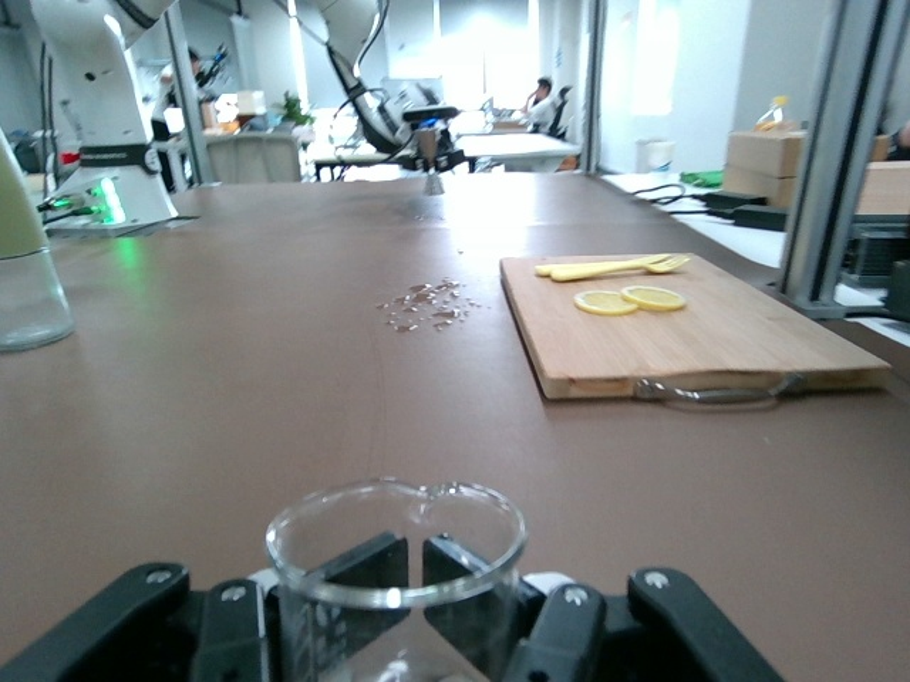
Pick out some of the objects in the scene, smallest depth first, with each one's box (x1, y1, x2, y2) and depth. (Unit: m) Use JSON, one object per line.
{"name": "wooden cutting board", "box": [500, 256, 890, 399], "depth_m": 0.435}
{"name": "lemon slice", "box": [620, 286, 687, 311], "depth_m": 0.498}
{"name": "lemon slice", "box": [573, 290, 638, 315], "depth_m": 0.500}
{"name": "yellow fork", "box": [535, 253, 671, 277], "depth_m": 0.594}
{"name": "yellow fork", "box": [550, 254, 691, 281], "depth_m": 0.598}
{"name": "black power adapter", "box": [731, 205, 788, 232], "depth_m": 0.903}
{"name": "cardboard box", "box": [722, 165, 796, 207], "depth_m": 0.992}
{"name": "cardboard box", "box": [727, 131, 806, 178], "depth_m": 1.008}
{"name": "black power adapter", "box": [697, 190, 766, 210], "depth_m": 1.059}
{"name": "clear plastic bottle", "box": [754, 95, 789, 132], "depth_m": 1.362}

